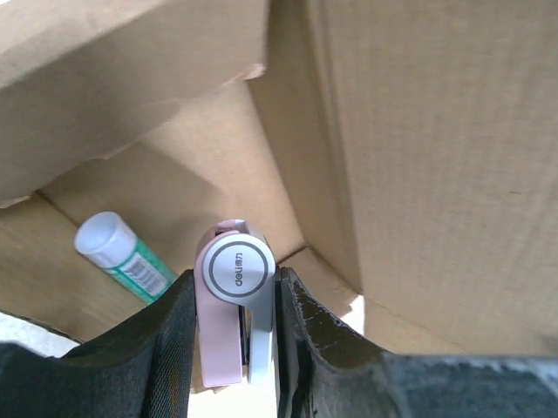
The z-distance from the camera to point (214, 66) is 0.10 metres.
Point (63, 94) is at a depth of 0.07 metres.
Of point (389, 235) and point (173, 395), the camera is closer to point (173, 395).
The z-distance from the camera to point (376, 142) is 0.11 metres.
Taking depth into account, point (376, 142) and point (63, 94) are 0.08 metres apart.
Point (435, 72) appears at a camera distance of 0.08 metres.
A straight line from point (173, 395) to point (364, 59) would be 0.09 metres long.
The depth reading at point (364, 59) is 0.09 metres.
